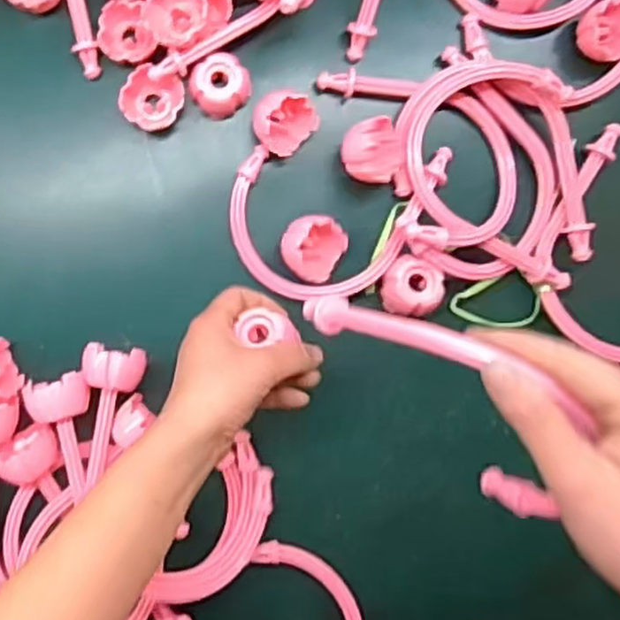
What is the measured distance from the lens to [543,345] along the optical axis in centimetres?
34.2

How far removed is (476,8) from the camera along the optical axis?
1.909ft

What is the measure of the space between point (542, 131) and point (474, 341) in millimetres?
305

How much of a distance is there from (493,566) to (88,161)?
1.519ft

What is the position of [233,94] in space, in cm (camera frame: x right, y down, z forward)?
(-6.1, -17.2, 53.7)

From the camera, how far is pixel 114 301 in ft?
1.84

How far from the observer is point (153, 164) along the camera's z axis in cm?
56.0

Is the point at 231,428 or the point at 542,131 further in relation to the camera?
the point at 542,131

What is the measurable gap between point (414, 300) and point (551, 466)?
243mm

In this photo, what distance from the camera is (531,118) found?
586 mm

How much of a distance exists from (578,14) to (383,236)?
0.775 feet

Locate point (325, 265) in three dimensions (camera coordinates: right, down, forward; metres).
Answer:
(0.010, -0.038, 0.567)

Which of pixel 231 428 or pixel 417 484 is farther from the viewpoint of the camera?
pixel 417 484

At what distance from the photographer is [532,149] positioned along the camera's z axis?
0.59m

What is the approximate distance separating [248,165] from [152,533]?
0.944 ft

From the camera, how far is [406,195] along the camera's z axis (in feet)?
1.89

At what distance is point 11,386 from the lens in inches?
21.00

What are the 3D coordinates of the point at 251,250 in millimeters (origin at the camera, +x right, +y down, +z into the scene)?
(-49, -49, 558)

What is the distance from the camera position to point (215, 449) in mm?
431

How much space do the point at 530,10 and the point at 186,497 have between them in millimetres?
461
